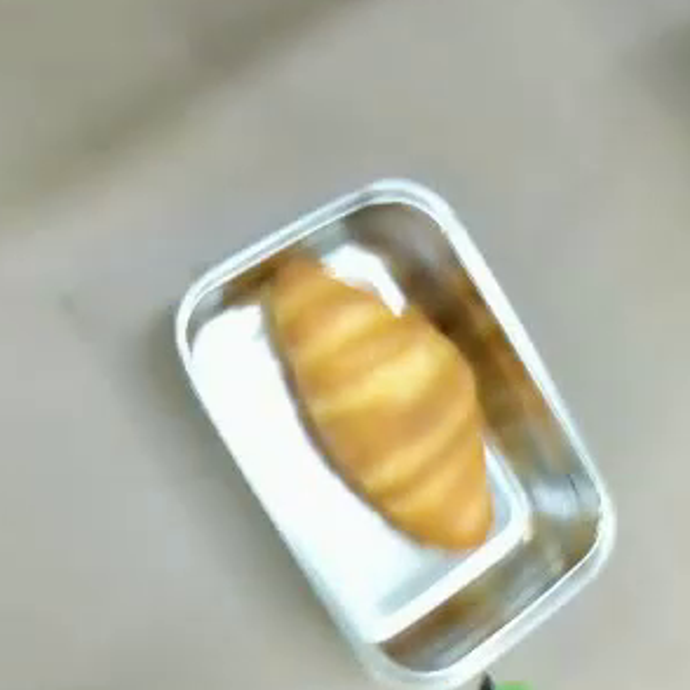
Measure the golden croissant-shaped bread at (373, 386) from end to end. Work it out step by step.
Actual span ≈ 13.4 cm
Edges: (272, 285), (491, 504)
Apparent span = √((491 - 272)² + (504 - 285)²) = 310 px
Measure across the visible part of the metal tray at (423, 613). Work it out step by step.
Actual span ≈ 19.4 cm
Edges: (281, 230), (522, 633)
Apparent span = √((522 - 281)² + (633 - 230)²) = 470 px
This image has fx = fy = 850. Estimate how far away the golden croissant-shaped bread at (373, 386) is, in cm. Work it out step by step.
Depth = focal length × actual span / apparent span = 850 × 13.4 / 310 = 36.7 cm
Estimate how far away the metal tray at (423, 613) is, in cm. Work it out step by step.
Depth = focal length × actual span / apparent span = 850 × 19.4 / 470 = 35.1 cm
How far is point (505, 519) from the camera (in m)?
0.383
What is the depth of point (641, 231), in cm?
41.4
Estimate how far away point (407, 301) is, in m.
0.371
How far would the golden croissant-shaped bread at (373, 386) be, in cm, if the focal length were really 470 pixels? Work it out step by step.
Depth = focal length × actual span / apparent span = 470 × 13.4 / 310 = 20.3 cm
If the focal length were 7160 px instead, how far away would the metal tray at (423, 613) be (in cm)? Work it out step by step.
Depth = focal length × actual span / apparent span = 7160 × 19.4 / 470 = 295.5 cm
